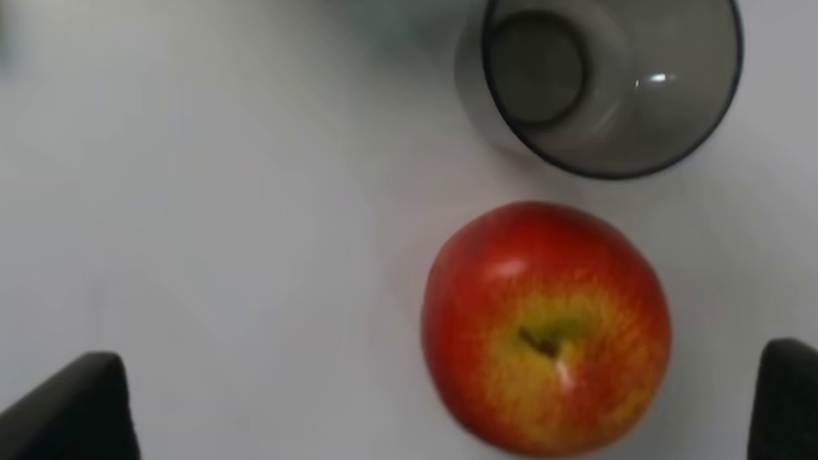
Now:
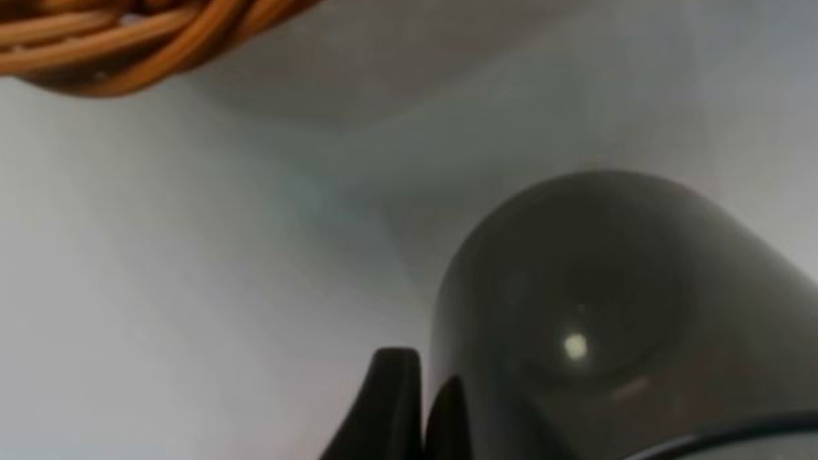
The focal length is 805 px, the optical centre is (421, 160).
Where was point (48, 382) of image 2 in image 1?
[245, 161]
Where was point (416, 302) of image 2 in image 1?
[441, 78]
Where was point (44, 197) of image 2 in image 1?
[233, 51]
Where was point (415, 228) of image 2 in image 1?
[432, 36]
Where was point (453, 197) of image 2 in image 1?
[450, 15]
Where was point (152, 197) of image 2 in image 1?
[290, 42]
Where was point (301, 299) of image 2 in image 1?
[378, 87]
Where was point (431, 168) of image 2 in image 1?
[435, 0]
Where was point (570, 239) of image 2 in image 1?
[516, 29]
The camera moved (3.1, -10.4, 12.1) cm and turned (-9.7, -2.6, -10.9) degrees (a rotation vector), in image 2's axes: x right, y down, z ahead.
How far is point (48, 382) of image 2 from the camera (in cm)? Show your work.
In image 1: (245, 161)
Lens distortion: small
Without the rotation = (245, 161) rotated by (9.7, 2.6, 10.9) degrees = (296, -6)
Disparity in y = -6 − 382 = -388 px
Pixels from centre = -6 − 160 = -166 px
Depth = (focal length × move down − pixels from centre × move ahead) / disparity = (805 × (-10.4) − (-166) × 12.1) / (-388) = (-8372 − (-2008.6)) / (-388) = -6363.4 / (-388) = 16.4 cm
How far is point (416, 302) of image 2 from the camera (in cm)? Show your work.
In image 1: (441, 78)
Lens distortion: small
Without the rotation = (441, 78) rotated by (9.7, 2.6, 10.9) degrees = (508, -54)
Disparity in y = -54 − 302 = -356 px
Pixels from centre = -54 − 160 = -214 px
Depth = (focal length × move down − pixels from centre × move ahead) / disparity = (805 × (-10.4) − (-214) × 12.1) / (-356) = (-8372 − (-2589.4)) / (-356) = -5782.6 / (-356) = 16.2 cm
